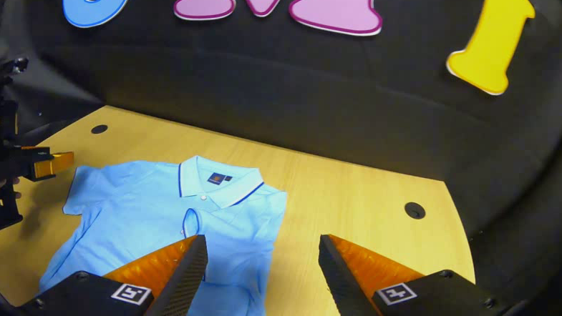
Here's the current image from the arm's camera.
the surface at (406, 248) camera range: 0.348 m
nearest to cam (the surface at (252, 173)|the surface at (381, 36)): the surface at (381, 36)
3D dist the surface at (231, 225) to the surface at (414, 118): 0.417 m
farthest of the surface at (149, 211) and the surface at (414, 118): the surface at (414, 118)
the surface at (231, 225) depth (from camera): 0.353 m
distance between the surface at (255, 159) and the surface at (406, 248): 0.386 m
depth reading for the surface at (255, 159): 0.524 m
